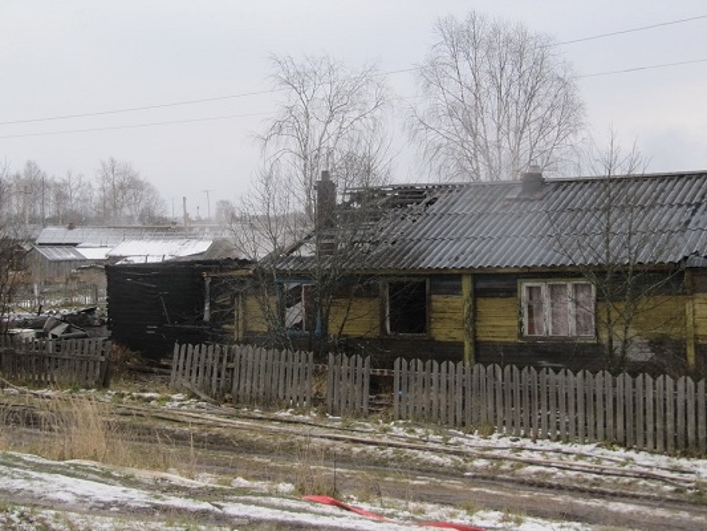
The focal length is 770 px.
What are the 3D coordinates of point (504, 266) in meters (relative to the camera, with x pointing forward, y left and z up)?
(15.11, -2.97, -0.01)

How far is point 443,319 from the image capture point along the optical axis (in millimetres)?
16415

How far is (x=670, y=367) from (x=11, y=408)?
12.0 meters

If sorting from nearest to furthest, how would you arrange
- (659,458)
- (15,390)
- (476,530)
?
(476,530)
(659,458)
(15,390)

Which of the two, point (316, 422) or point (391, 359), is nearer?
point (316, 422)

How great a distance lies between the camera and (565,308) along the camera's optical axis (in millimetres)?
15167

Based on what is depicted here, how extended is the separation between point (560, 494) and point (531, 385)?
3293 millimetres

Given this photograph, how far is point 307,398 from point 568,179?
8661mm

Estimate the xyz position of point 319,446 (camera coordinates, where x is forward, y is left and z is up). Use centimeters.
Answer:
(1104, 50, -260)

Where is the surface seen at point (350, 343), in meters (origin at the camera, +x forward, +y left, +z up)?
(17.28, 0.06, -1.74)

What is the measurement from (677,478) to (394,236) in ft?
30.6

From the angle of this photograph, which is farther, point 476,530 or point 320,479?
point 320,479

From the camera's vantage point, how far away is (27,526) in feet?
16.7

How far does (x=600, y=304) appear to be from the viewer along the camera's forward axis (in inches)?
580

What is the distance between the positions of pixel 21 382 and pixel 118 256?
3971cm

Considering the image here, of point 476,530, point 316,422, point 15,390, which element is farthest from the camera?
point 15,390

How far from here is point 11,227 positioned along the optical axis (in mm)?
26371

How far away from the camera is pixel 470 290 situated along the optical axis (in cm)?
1589

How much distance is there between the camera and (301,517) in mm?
5885

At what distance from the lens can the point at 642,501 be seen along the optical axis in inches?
349

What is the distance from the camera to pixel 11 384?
17.0 meters

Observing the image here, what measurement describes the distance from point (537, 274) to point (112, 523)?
449 inches
